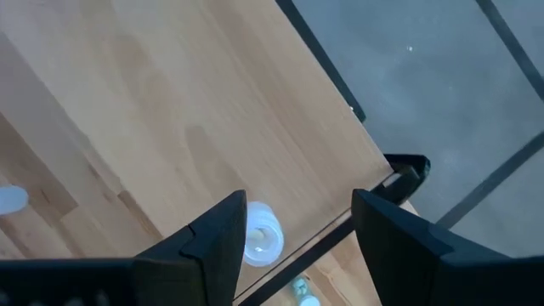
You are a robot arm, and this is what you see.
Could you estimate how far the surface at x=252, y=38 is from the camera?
around 24.1 centimetres
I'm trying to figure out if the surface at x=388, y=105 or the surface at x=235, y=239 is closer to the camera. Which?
the surface at x=235, y=239
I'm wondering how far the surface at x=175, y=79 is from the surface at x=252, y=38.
around 7.5 centimetres
